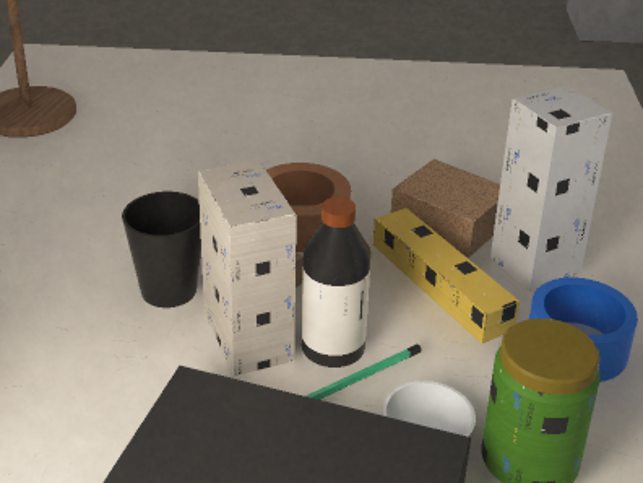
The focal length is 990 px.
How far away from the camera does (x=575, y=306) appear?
98.9cm

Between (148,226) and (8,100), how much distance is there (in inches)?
17.57

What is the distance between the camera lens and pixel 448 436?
801 mm

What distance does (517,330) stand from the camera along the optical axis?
795mm

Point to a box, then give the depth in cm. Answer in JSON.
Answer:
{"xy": [549, 184], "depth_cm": 96.5}

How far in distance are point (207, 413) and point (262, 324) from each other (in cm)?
11.6

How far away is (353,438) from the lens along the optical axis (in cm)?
79.7

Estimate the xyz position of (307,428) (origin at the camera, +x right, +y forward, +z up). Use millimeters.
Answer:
(-11, 804, -149)

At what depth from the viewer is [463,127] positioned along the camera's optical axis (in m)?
1.332

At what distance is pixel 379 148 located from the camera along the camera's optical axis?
1.279 metres

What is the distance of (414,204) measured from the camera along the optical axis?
1.100 metres

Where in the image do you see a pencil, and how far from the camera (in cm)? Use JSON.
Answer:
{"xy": [366, 373], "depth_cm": 92.3}

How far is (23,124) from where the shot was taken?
4.201ft

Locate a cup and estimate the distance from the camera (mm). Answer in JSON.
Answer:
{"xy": [166, 254], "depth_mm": 955}

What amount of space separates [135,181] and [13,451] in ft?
1.425

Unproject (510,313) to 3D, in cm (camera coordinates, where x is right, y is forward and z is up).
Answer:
(18.5, 96.9, -6.9)
